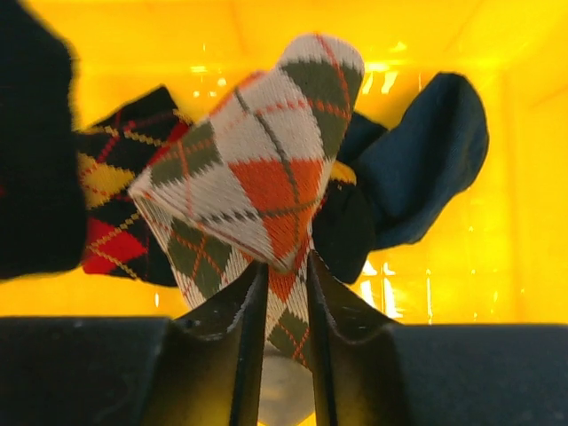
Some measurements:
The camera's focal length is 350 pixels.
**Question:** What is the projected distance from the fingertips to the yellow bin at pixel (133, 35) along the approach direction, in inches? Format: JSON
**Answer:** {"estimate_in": 4.6}

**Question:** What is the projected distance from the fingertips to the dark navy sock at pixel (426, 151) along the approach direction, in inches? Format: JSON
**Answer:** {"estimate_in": 2.9}

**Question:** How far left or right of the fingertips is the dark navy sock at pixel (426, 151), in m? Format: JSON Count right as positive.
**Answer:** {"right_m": 0.080}

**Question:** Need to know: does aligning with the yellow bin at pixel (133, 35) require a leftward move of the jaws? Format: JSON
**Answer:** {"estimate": true}

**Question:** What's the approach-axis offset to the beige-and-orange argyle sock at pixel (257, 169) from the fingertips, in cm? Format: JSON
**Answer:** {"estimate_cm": 0.6}

